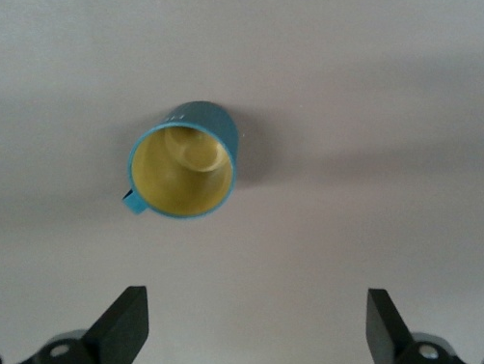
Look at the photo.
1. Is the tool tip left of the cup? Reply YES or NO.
NO.
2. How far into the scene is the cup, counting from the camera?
Roughly 0.383 metres.
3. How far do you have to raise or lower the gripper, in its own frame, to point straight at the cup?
0.030 metres up.
